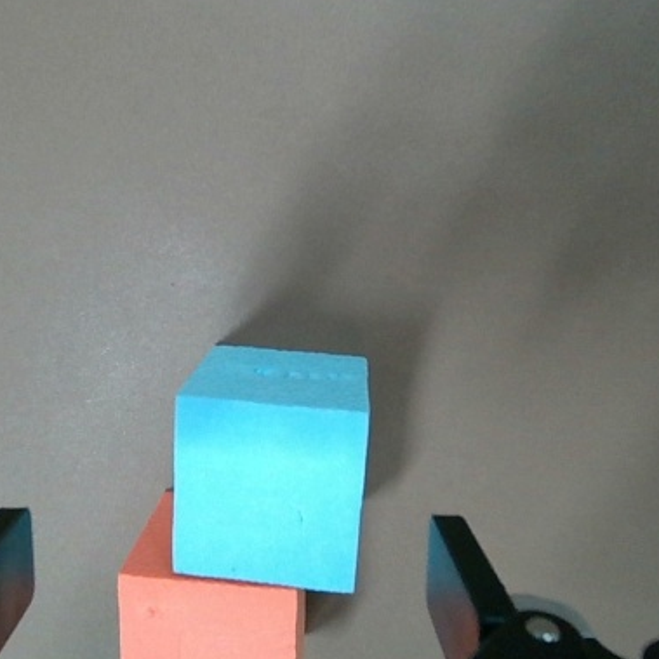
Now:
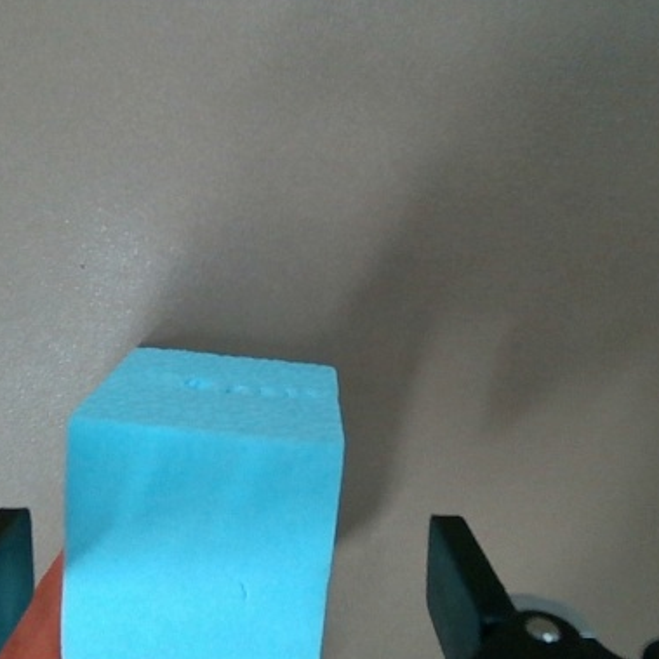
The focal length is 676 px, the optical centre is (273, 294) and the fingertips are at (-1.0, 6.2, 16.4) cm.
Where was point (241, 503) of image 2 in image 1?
[297, 454]
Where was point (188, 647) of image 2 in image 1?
[262, 557]
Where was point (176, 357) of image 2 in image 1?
[245, 352]
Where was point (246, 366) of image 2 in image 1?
[298, 357]
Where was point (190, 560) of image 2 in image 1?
[262, 495]
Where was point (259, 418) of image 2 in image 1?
[309, 394]
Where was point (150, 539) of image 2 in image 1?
[233, 480]
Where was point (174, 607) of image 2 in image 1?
[252, 529]
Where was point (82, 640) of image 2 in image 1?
[187, 553]
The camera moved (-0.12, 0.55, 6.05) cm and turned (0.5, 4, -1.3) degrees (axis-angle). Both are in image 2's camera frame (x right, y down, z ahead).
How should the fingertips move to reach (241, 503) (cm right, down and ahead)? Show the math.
In image 1: (297, 454)
Lens distortion: small
With the camera's turn undone = (297, 454) rotated by (-0.5, -4, 1.3) degrees = (246, 460)
Shift in y = 460 - 503 = -43 px
Pixels from centre = 460 - 294 = 166 px
Depth = (focal length * move down - pixels from centre * move ahead) / shift = (676 * 0.55 - 166 * 6.05) / (-43) = (371.8 - 1004.3) / (-43) = -632.5 / (-43) = 14.7 cm
Right of the camera = (x - centre x) * depth / focal length = (241 - 273) * 14.7 / 676 = -0.7 cm
Down from the camera = (y - centre y) * depth / focal length = (503 - 294) * 14.7 / 676 = 4.5 cm
From the fingertips = (right, down, depth) - fingertips = (-0.7, 4.5, 14.7) - (-1.0, 6.2, 16.4) = (0.3, -1.7, -1.7) cm
Between the fingers? no
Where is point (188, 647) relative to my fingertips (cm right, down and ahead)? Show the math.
In image 1: (262, 557)
Lens distortion: small
With the camera's turn undone = (262, 557) rotated by (-0.5, -4, 1.3) degrees = (208, 564)
Shift in y = 564 - 647 = -83 px
Pixels from centre = 564 - 294 = 270 px
Depth = (focal length * move down - pixels from centre * move ahead) / shift = (676 * 0.55 - 270 * 6.05) / (-83) = (371.8 - 1633.5) / (-83) = -1261.7 / (-83) = 15.2 cm
Right of the camera = (x - centre x) * depth / focal length = (188 - 273) * 15.2 / 676 = -1.9 cm
Down from the camera = (y - centre y) * depth / focal length = (647 - 294) * 15.2 / 676 = 7.9 cm
From the fingertips = (right, down, depth) - fingertips = (-1.9, 7.9, 15.2) - (-1.0, 6.2, 16.4) = (-0.9, 1.7, -1.2) cm
Between the fingers? maybe
